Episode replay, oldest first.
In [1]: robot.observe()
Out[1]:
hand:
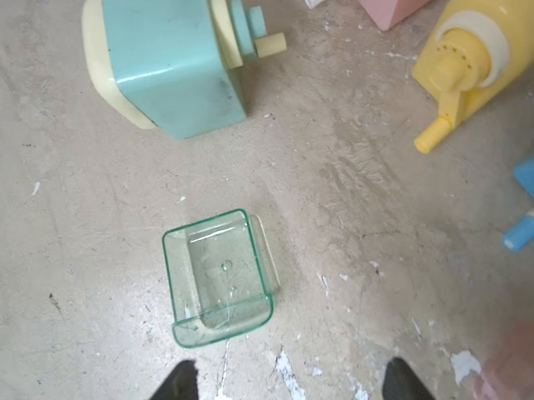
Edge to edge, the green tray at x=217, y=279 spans 7 centimetres.
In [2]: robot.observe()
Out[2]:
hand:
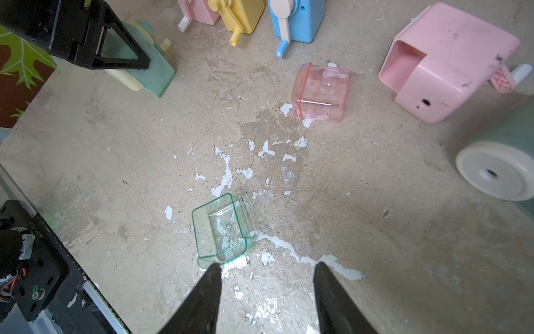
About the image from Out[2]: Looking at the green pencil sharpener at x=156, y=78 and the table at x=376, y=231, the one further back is the green pencil sharpener.
